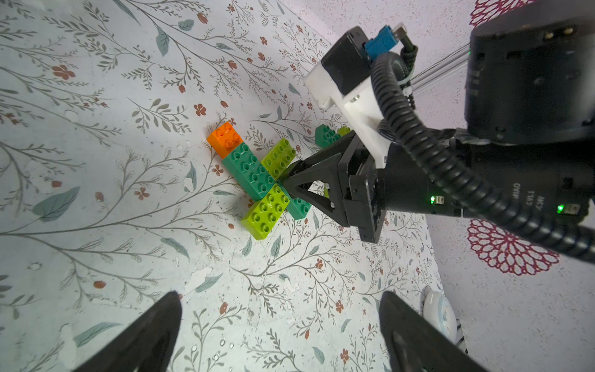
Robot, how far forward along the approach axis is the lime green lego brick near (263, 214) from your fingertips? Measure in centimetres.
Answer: Estimated 14.1 cm.
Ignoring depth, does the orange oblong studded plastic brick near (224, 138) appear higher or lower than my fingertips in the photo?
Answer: The orange oblong studded plastic brick near (224, 138) is higher in the photo.
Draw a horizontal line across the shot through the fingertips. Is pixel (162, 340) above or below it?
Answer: Pixel (162, 340) appears below the fingertips in the shot.
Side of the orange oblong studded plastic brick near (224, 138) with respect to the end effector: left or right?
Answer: My answer: left.
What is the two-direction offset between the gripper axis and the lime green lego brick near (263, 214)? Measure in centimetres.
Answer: Shift 2.3 cm left and 5.3 cm down.
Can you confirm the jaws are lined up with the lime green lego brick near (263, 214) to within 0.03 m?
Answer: No
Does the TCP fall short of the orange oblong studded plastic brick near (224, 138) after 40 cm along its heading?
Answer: No
